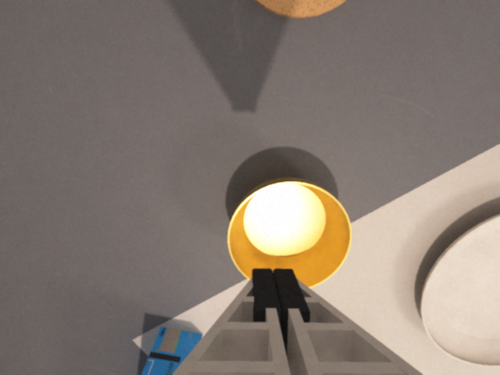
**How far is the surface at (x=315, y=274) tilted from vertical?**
7°

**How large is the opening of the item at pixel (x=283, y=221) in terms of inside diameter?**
87 mm

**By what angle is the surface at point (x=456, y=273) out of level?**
0°

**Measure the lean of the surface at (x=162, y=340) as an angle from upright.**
0°

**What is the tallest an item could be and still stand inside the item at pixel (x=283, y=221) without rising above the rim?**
32 mm

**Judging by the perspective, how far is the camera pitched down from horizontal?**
72°

